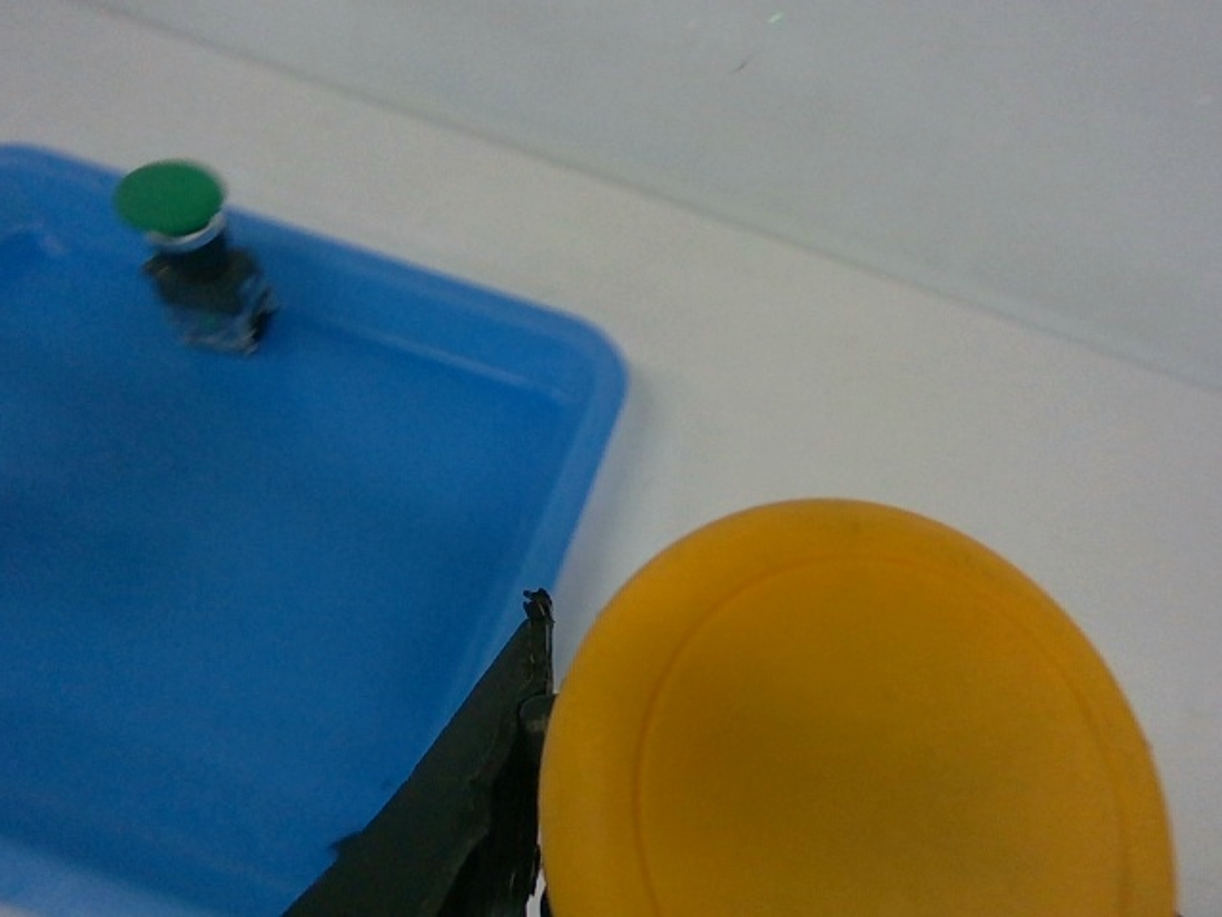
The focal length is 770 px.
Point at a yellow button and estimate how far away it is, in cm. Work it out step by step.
Location: (858, 717)
Endpoints: (554, 707), (1129, 707)
Size in the image = 1129 - 554 = 575 px
Physical size: about 4.9 cm
Distance from the camera = focal length * physical size / size in the image = 770 * 4.9 / 575 = 6.6 cm
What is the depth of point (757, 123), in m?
0.41
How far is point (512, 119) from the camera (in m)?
0.45
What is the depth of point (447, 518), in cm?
30.8
